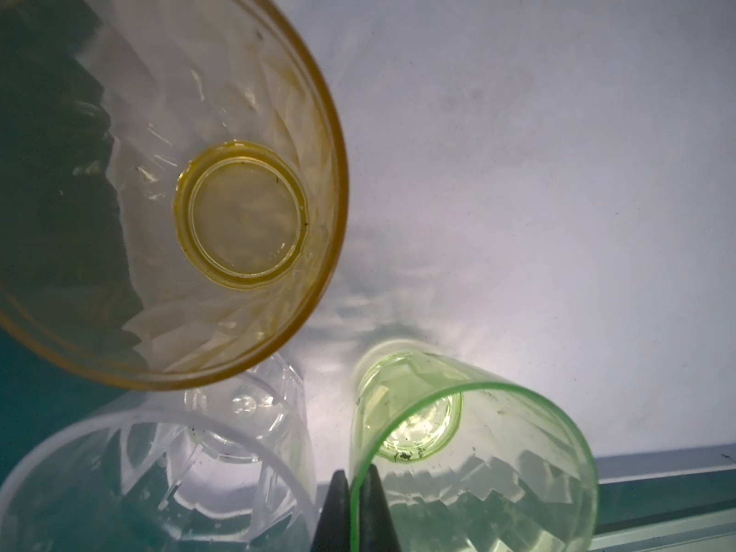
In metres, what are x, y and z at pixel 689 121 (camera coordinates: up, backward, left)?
(0.072, -0.172, -0.161)

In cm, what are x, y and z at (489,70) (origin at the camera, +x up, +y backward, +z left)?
(8.9, -15.6, -5.6)

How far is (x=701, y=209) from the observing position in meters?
0.179

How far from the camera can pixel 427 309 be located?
0.164 metres

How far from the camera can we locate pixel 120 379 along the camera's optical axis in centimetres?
6.4

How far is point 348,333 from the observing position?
0.526ft

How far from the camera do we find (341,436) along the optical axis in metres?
0.166

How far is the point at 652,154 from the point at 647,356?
10.4cm

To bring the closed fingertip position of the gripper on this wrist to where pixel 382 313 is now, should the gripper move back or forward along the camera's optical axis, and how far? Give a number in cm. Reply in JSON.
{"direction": "forward", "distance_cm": 7.2}

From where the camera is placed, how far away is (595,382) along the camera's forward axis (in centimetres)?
18.3

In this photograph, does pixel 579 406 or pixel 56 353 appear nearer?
pixel 56 353

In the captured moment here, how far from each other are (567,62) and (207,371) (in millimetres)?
198

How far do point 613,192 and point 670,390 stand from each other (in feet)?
0.390

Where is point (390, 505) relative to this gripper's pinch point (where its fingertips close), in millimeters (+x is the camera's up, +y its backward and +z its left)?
(-35, -39, -16)

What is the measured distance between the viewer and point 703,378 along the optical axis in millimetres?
193

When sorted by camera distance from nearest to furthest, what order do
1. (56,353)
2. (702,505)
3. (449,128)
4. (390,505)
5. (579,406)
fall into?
(56,353) < (390,505) < (449,128) < (579,406) < (702,505)

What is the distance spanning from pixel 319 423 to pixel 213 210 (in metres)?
0.116

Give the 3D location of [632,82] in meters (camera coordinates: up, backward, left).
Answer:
(0.087, -0.166, -0.128)

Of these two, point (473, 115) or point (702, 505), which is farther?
point (702, 505)

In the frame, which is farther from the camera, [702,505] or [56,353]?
[702,505]

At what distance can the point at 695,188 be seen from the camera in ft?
0.581

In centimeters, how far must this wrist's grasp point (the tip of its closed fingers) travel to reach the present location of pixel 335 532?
2.6

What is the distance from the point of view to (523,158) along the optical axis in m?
0.163

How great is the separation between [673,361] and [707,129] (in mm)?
118

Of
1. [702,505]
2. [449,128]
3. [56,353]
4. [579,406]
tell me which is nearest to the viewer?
[56,353]

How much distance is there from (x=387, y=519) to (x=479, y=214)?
0.134 meters

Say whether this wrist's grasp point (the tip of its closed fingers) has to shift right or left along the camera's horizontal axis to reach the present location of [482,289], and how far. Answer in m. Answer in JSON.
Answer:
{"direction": "right", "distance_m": 0.066}
